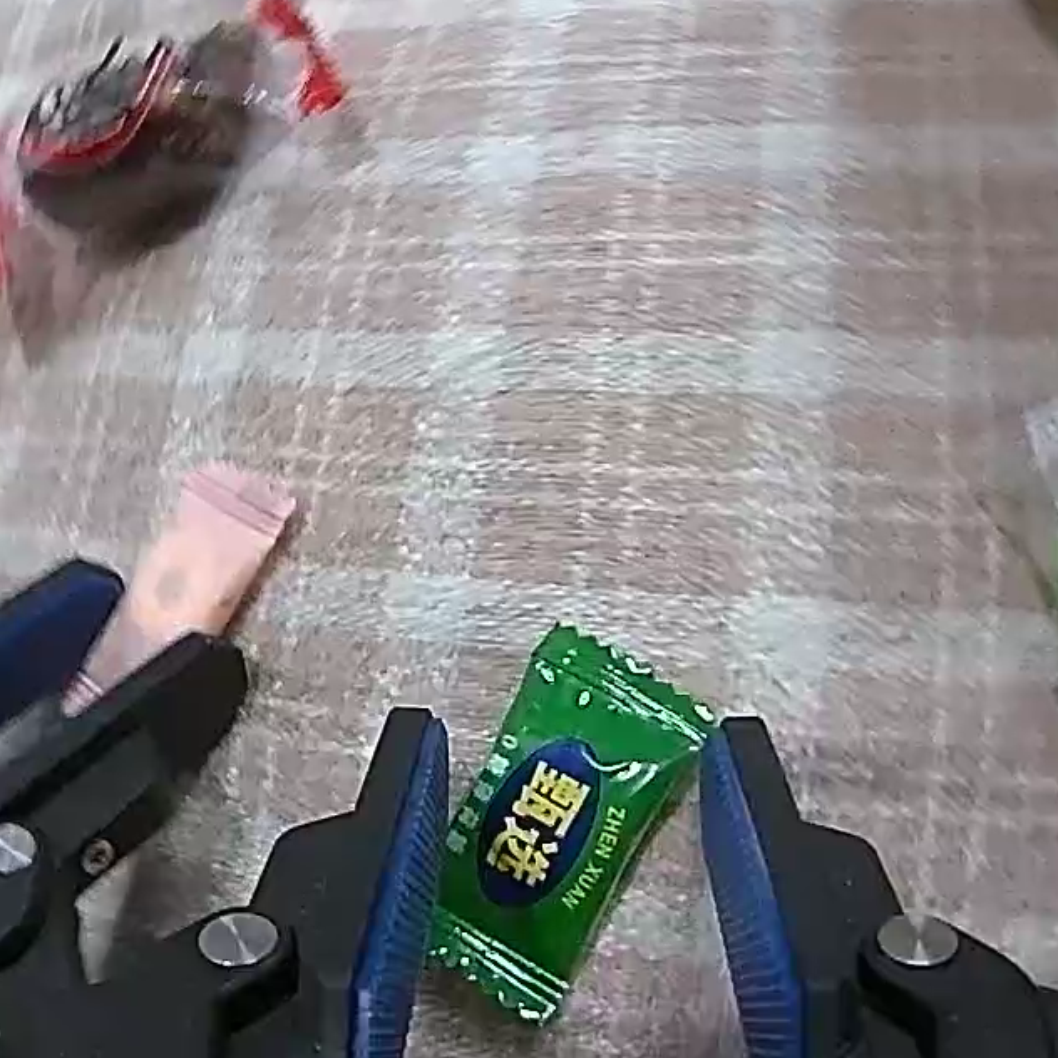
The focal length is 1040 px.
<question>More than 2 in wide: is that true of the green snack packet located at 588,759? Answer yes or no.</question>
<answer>No.</answer>
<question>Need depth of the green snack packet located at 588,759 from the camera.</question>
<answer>12.1 cm.</answer>
